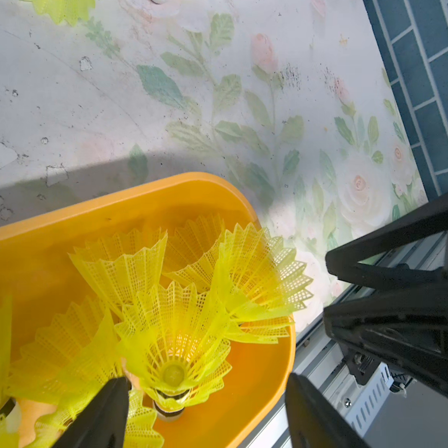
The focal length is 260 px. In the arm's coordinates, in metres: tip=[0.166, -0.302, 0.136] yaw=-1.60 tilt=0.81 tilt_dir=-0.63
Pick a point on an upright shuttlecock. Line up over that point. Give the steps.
Upright shuttlecock: pixel (173, 371)
Going straight down, the gripper lands at: (150, 343)
Error right in the picture ≈ 0.012 m
Error up in the picture ≈ -0.016 m
Picture right, in the arm's axes = (cos(yaw), sin(yaw)) = (cos(-1.60), sin(-1.60)) = (-0.029, -1.000)
Picture up, in the arm's axes = (-sin(yaw), cos(yaw)) = (1.000, -0.029)
Move = error right × picture right + error up × picture up = 0.012 × (-0.029, -1.000) + (-0.016) × (1.000, -0.029) = (-0.016, -0.012) m
Goal = tip + move = (0.166, -0.302) + (-0.016, -0.012) = (0.150, -0.314) m
Length of the move = √((-0.016)² + (-0.012)²) = 0.02000 m
Already lined up (within 0.02 m)? 0.02000 ≥ 0.02, so no
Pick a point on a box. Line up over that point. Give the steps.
Box: pixel (126, 199)
Going straight down, the gripper lands at: (150, 343)
Error right in the picture ≈ -0.019 m
Error up in the picture ≈ 0.076 m
Picture right, in the arm's axes = (cos(yaw), sin(yaw)) = (cos(-1.60), sin(-1.60)) = (-0.029, -1.000)
Picture up, in the arm's axes = (-sin(yaw), cos(yaw)) = (1.000, -0.029)
Move = error right × picture right + error up × picture up = -0.019 × (-0.029, -1.000) + 0.076 × (1.000, -0.029) = (0.077, 0.017) m
Goal = tip + move = (0.166, -0.302) + (0.077, 0.017) = (0.243, -0.285) m
Length of the move = √(0.077² + 0.017²) = 0.079 m
Already lined up (within 0.02 m)? 0.079 ≥ 0.02, so no
